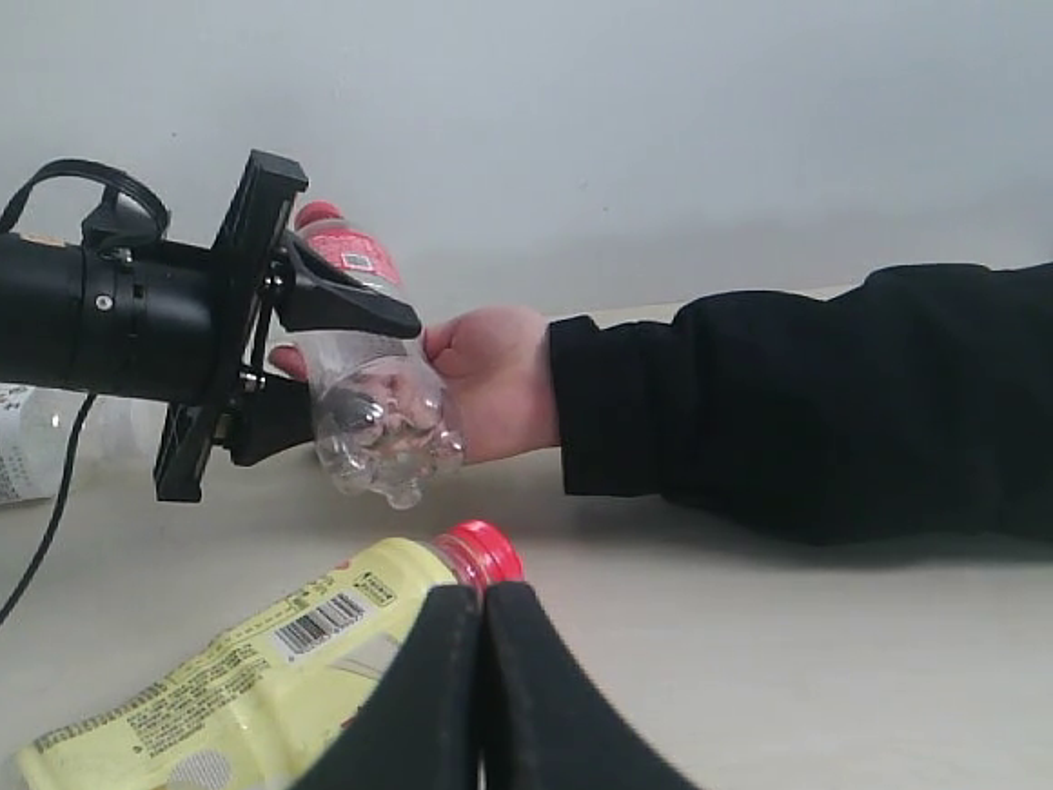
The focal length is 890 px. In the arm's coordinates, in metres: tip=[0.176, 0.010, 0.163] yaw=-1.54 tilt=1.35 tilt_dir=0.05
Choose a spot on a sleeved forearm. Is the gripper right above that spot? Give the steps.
Sleeved forearm: at (881, 409)
Going straight down, the gripper lands: below the picture
Offset right in the picture ≈ 0.156 m
Offset up in the picture ≈ 0.215 m
Picture right, in the arm's axes = (cos(yaw), sin(yaw)) = (cos(-1.54), sin(-1.54)) = (0.031, -1.000)
Picture up, in the arm's axes = (-sin(yaw), cos(yaw)) = (1.000, 0.031)
Move = offset right × picture right + offset up × picture up = 0.156 × (0.031, -1.000) + 0.215 × (1.000, 0.031) = (0.220, -0.149) m
Target = tip + move = (0.176, 0.010) + (0.220, -0.149) = (0.396, -0.139) m
Distance to move = √(0.220² + (-0.149)²) = 0.266 m
Lined up (within 0.02 m)? 0.266 ≥ 0.02, so no
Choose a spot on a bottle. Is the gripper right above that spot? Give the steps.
Bottle: at (385, 409)
Going straight down, the gripper lands: below the picture
Offset right in the picture ≈ -0.042 m
Offset up in the picture ≈ 0.222 m
Picture right, in the arm's axes = (cos(yaw), sin(yaw)) = (cos(-1.54), sin(-1.54)) = (0.031, -1.000)
Picture up, in the arm's axes = (-sin(yaw), cos(yaw)) = (1.000, 0.031)
Move = offset right × picture right + offset up × picture up = -0.042 × (0.031, -1.000) + 0.222 × (1.000, 0.031) = (0.221, 0.049) m
Target = tip + move = (0.176, 0.010) + (0.221, 0.049) = (0.397, 0.059) m
Distance to move = √(0.221² + 0.049²) = 0.226 m
Lined up (within 0.02 m)? 0.226 ≥ 0.02, so no
